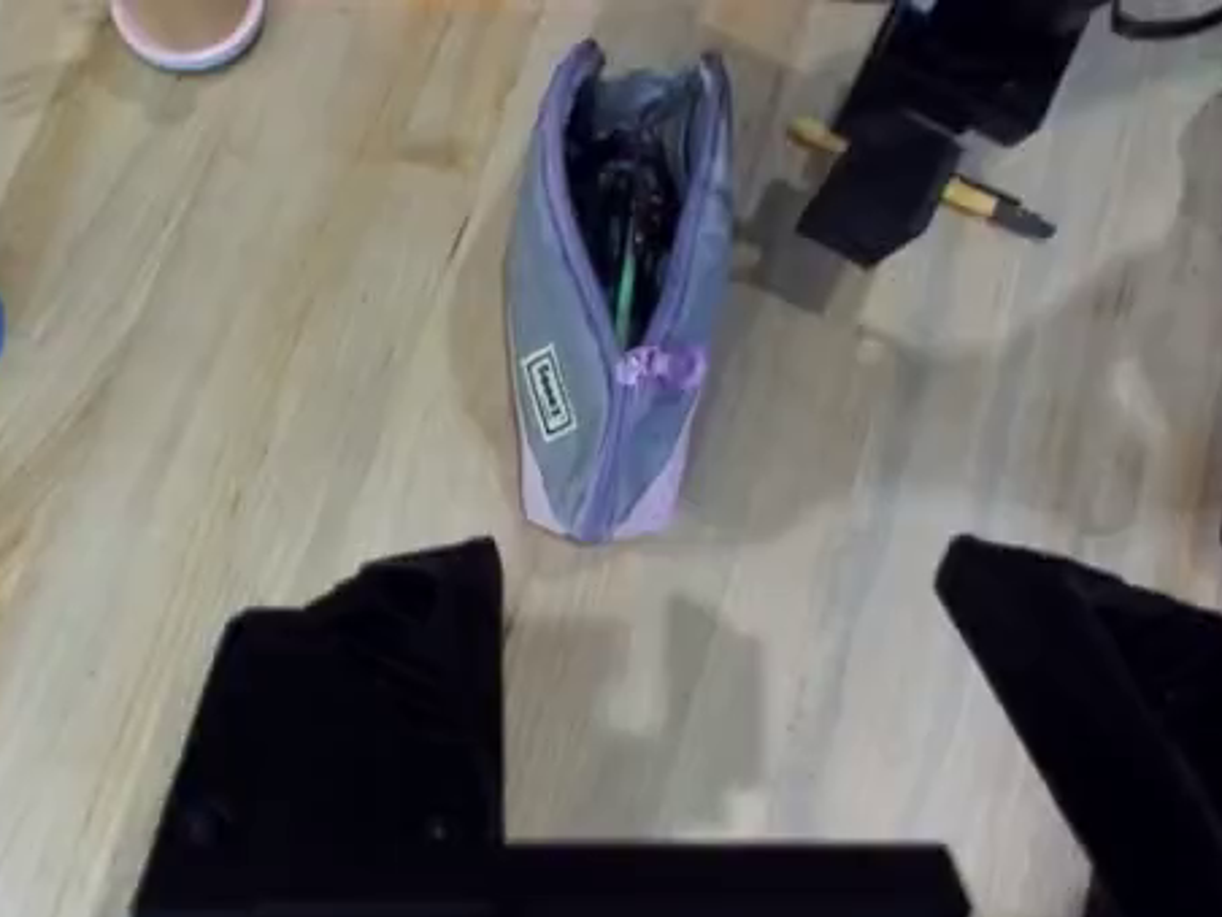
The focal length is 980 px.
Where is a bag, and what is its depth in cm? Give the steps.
Pixel: (633, 131)
Edge pixels: (586, 542), (639, 74)
Span in pixels = sqrt((639 - 586)**2 + (542 - 74)**2) = 471 px
Real span ~ 22.5 cm
Depth = focal length * real span / span in pixels = 980 * 22.5 / 471 = 46.8 cm
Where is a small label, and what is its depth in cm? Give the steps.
Pixel: (555, 420)
Edge pixels: (537, 354), (561, 437)
Span in pixels = sqrt((561 - 537)**2 + (437 - 354)**2) = 86 px
Real span ~ 3.8 cm
Depth = focal length * real span / span in pixels = 980 * 3.8 / 86 = 43.3 cm
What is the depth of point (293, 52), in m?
0.530
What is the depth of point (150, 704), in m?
0.459
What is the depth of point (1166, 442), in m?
0.498
